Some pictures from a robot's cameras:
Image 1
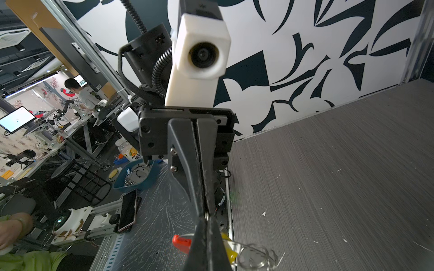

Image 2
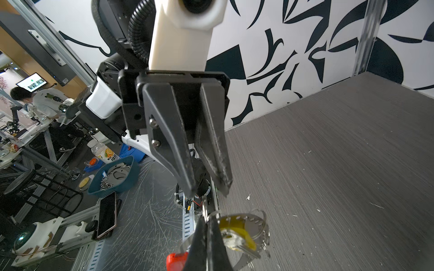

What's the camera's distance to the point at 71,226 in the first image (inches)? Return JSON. {"answer_in": 28.2}
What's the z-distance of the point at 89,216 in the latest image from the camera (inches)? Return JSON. {"answer_in": 26.9}
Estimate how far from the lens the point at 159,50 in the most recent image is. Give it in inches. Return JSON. {"answer_in": 4.6}
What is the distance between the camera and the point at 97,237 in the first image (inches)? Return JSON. {"answer_in": 26.8}
